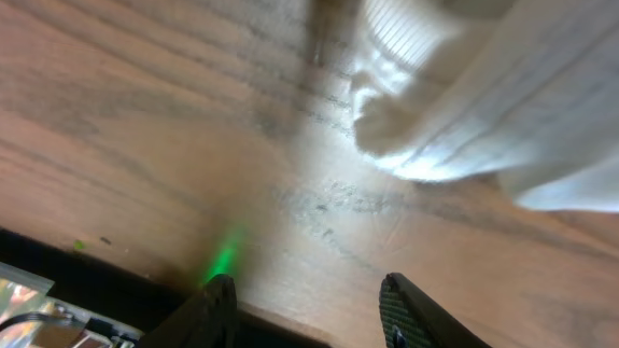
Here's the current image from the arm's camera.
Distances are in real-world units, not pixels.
the point at (213, 112) / the point at (529, 98) distance - 0.077 meters
depth to the point at (268, 27) - 0.075 meters
the point at (529, 292) distance from viewpoint - 0.129 meters
Euclidean the point at (395, 21)–the point at (28, 165) - 0.174 meters
